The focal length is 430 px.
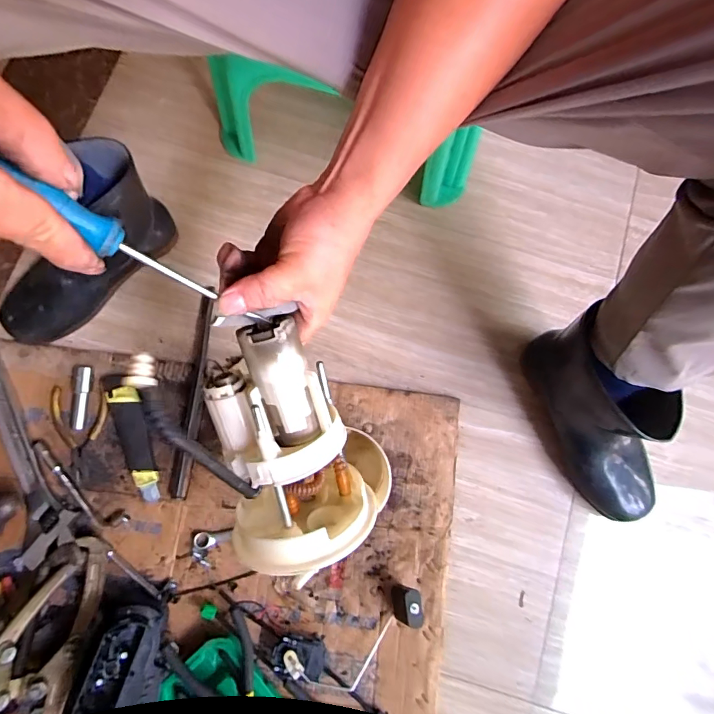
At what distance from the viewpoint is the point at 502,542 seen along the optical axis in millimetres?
572

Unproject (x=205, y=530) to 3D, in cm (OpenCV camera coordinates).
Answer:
(-18.7, 21.4, 53.5)

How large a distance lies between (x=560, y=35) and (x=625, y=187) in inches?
18.36

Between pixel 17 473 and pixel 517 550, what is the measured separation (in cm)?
63.7

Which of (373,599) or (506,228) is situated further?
(506,228)

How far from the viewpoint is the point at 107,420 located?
55.1 cm

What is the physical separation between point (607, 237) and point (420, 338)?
311 mm

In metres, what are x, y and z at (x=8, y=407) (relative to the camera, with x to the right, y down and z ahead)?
(-0.439, 0.064, 0.545)

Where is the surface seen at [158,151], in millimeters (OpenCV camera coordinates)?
(-282, -292, 614)

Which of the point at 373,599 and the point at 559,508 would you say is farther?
the point at 559,508

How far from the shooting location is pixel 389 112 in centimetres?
26.9

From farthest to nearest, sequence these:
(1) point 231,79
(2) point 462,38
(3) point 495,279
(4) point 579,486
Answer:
(3) point 495,279 > (4) point 579,486 > (1) point 231,79 > (2) point 462,38

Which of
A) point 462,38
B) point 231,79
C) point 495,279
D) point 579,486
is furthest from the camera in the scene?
point 495,279

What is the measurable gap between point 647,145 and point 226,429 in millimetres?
334

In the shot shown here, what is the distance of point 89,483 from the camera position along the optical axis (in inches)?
21.07

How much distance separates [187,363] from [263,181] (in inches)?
11.30

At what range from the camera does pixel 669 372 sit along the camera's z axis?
37.6cm

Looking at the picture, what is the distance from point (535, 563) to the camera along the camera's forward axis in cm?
57.0

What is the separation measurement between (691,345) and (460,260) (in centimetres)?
34.5

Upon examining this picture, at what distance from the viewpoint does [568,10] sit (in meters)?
0.25

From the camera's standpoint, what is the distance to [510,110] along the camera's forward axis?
0.27 m

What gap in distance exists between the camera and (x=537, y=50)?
265 mm

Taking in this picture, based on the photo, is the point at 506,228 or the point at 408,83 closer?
the point at 408,83
